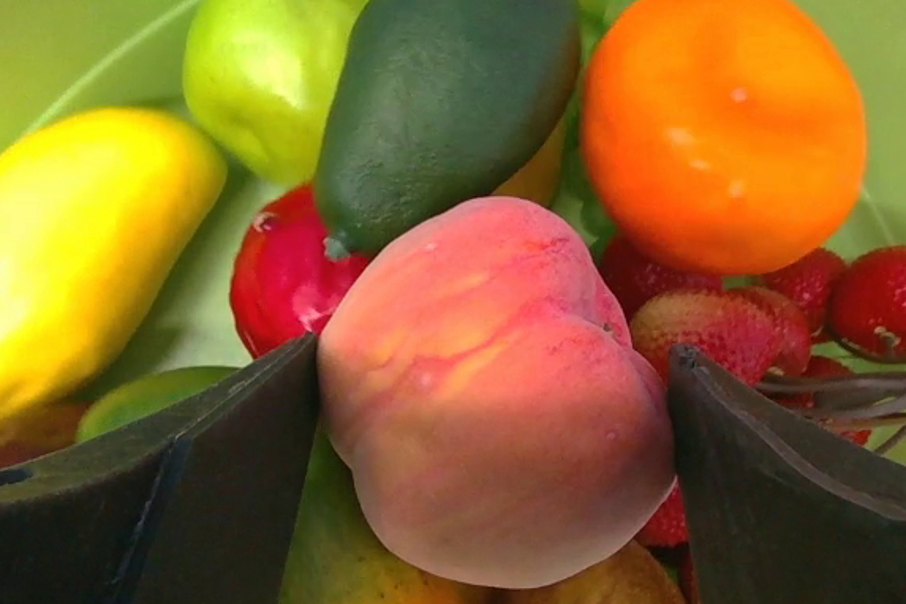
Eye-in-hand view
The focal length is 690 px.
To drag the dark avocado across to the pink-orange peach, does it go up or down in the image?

Down.

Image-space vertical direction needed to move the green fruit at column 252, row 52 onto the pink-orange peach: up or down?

Down.

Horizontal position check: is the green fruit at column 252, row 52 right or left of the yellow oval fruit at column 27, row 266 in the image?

Right.

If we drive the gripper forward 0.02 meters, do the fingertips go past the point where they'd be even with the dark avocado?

No.

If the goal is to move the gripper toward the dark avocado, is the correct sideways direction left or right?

Left.

